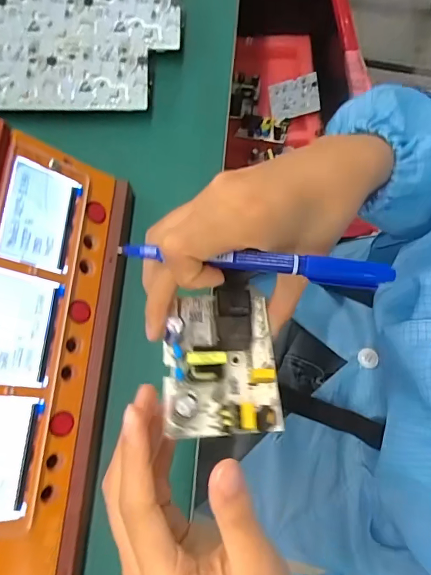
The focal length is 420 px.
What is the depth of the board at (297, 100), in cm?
68.6
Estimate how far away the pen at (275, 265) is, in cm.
20.8
